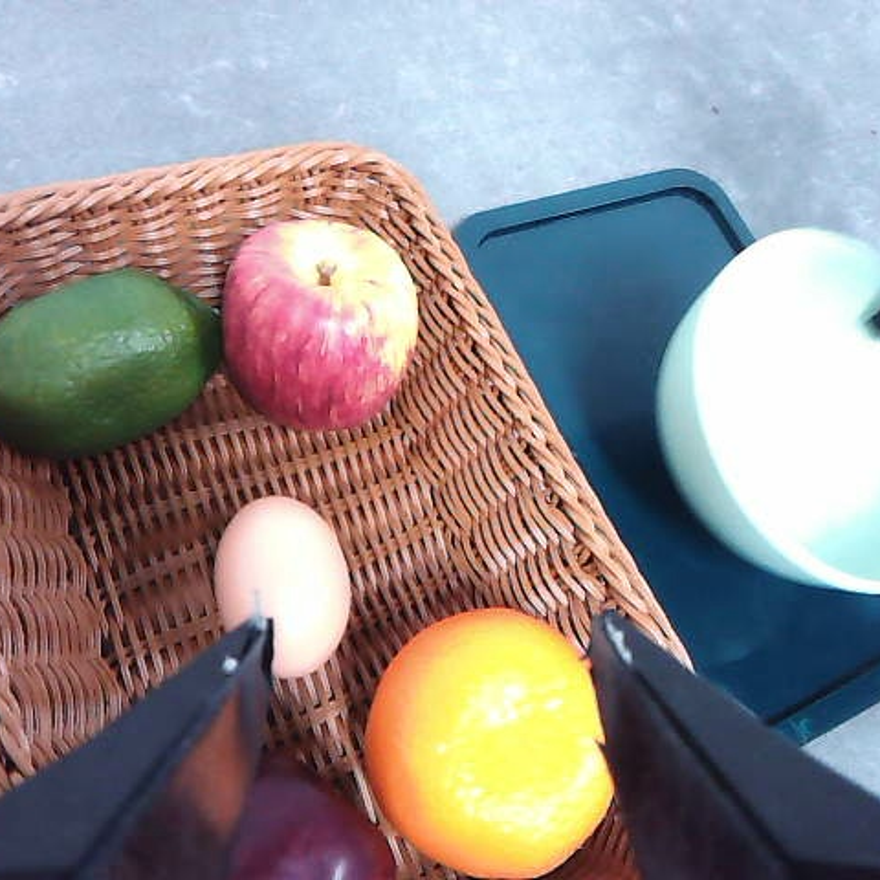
Relative to the photo, should the egg at (279,558) be pushed down or up so it arrives at the apple at (319,297)?
up
Assuming the apple at (319,297) stays put, should the basket at (72,567) be carried down or up in the picture to reach it?
up
For the basket at (72,567) to end up at the tray at (593,274), does it shift right or left?
right
The tray at (593,274) is the target. Does the apple at (319,297) need to go farther from the camera or closer to it to reach it? Answer with one word.
farther
In the image, should the egg at (279,558) move up or down to reach the tray at (593,274)?
up
quick one: does the apple at (319,297) move right or left to get to the tray at (593,274)?
right
Is the egg at (279,558) narrow enough to fit in the gripper, which opens to 20 mm? Yes or no?
no
